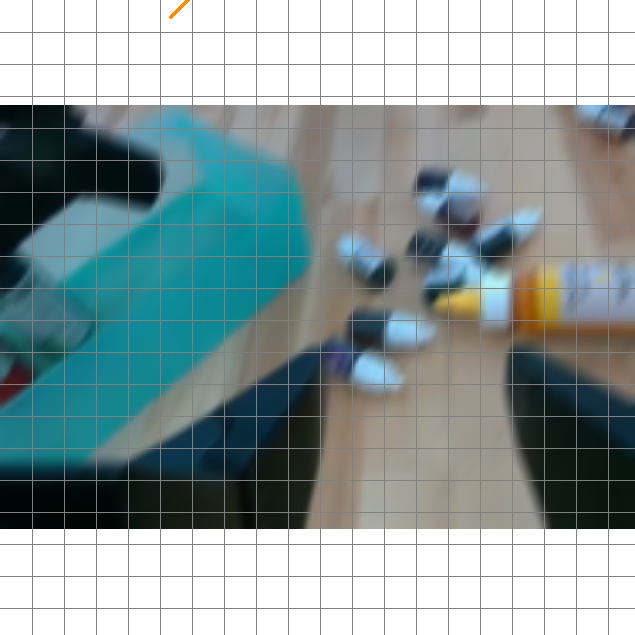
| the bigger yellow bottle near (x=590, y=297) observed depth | 24.1 cm |
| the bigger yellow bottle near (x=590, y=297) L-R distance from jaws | 9.3 cm to the right |
